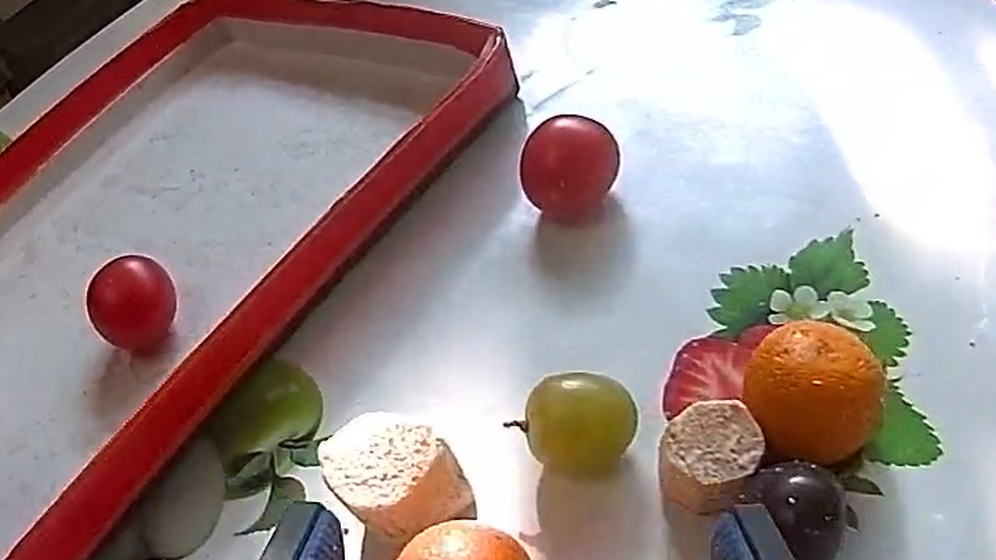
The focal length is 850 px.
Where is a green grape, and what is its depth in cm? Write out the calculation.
Location: (580, 421)
Endpoints: (528, 396), (627, 449)
Size in pixels = sqrt((627 - 528)**2 + (449 - 396)**2) = 112 px
Physical size ~ 2.7 cm
Depth = focal length * physical size / size in pixels = 850 * 2.7 / 112 = 20.5 cm
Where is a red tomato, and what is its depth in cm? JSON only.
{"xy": [135, 295], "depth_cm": 26.2}
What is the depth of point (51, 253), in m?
0.330
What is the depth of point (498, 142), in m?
0.313
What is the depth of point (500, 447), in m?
0.226
